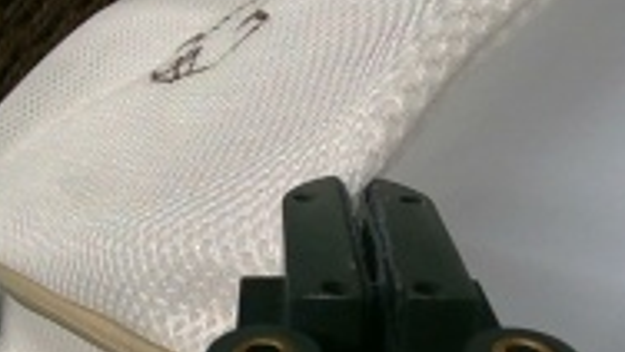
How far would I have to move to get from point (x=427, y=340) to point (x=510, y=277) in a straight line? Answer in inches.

4 inches

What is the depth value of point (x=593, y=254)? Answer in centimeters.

17 centimeters

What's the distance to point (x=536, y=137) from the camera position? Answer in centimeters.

20 centimeters

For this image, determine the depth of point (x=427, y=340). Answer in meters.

0.08 meters

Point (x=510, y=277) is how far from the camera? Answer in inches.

7 inches

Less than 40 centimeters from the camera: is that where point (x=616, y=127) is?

Yes

